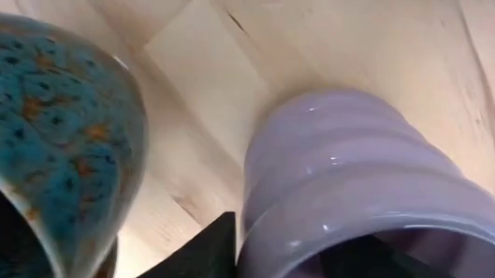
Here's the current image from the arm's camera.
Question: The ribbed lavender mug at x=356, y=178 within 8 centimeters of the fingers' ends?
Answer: yep

